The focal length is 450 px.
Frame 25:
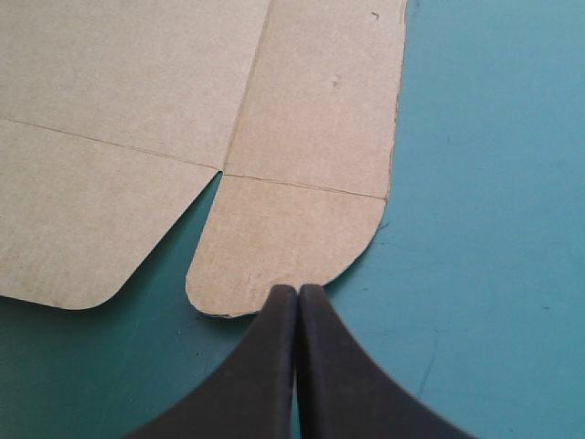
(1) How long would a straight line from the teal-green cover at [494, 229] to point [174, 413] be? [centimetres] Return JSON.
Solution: {"result_cm": 22.2}
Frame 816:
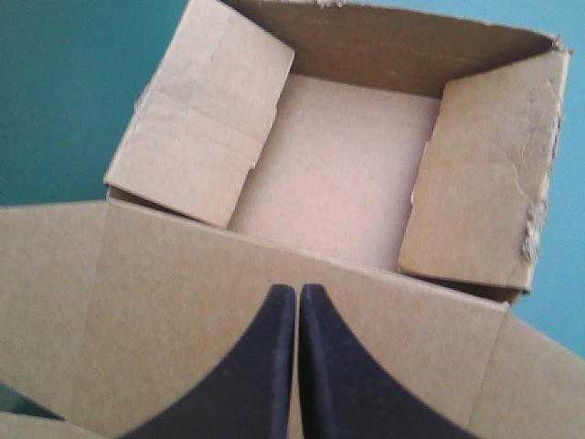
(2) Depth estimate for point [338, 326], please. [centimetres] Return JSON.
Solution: {"result_cm": 9.5}
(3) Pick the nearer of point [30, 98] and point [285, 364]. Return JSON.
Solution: {"result": "point [285, 364]"}
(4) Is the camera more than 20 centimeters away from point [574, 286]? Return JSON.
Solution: {"result": true}
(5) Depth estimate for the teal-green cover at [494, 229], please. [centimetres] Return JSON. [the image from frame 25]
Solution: {"result_cm": 24.6}
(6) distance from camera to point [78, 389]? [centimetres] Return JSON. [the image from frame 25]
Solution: {"result_cm": 21.1}
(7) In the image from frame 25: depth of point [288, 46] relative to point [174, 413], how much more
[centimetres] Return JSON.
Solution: {"result_cm": 24.6}
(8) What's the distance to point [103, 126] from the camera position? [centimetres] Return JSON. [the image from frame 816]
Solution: {"result_cm": 46.7}
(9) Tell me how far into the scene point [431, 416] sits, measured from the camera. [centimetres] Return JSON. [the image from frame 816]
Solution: {"result_cm": 6.6}
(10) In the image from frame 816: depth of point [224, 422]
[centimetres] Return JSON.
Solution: {"result_cm": 6.2}
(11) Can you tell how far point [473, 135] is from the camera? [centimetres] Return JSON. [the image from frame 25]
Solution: {"result_cm": 27.6}
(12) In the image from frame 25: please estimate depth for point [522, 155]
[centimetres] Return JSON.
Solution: {"result_cm": 26.9}
